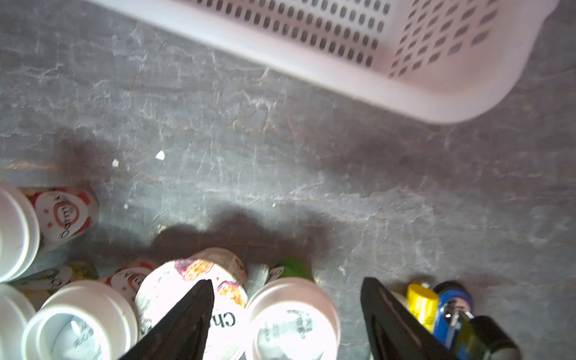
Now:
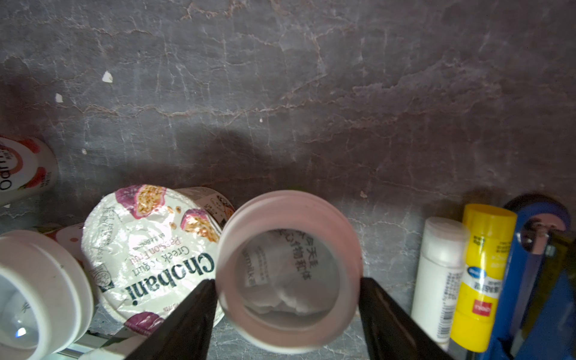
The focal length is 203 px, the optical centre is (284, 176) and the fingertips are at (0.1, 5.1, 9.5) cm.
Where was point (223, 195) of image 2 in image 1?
[238, 258]
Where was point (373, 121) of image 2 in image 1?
[351, 218]
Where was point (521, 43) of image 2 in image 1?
[445, 185]
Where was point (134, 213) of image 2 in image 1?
[184, 277]
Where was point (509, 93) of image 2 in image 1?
[438, 214]
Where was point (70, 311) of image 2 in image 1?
[124, 348]
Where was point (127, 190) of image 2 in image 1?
[183, 261]
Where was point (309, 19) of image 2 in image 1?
[316, 146]
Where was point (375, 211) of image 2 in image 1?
[348, 281]
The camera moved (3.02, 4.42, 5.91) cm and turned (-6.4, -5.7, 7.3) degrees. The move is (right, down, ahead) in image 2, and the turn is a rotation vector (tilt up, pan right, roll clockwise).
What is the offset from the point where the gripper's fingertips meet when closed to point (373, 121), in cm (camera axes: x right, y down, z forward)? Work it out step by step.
Same point in image 1: (351, 218)
Lens distortion: small, but non-square pixels can throw off triangulation
Estimated depth ≈ 14.7 cm
Right of the camera ≈ 6.5 cm
Down from the camera ≈ -3.8 cm
Offset = (right, down, depth) - fingertips = (6.5, -3.8, 14.7) - (0.1, 5.1, 9.5) = (6.4, -8.9, 5.2) cm
Is that point where the fingertips would close? no
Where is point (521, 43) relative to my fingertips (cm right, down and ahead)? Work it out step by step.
Same point in image 1: (445, 185)
Lens distortion: small, but non-square pixels can throw off triangulation
Estimated depth ≈ 13.1 cm
Right of the camera ≈ 15.4 cm
Down from the camera ≈ -8.0 cm
Offset = (right, down, depth) - fingertips = (15.4, -8.0, 13.1) - (0.1, 5.1, 9.5) = (15.3, -13.1, 3.6) cm
Is that point where the fingertips would close? no
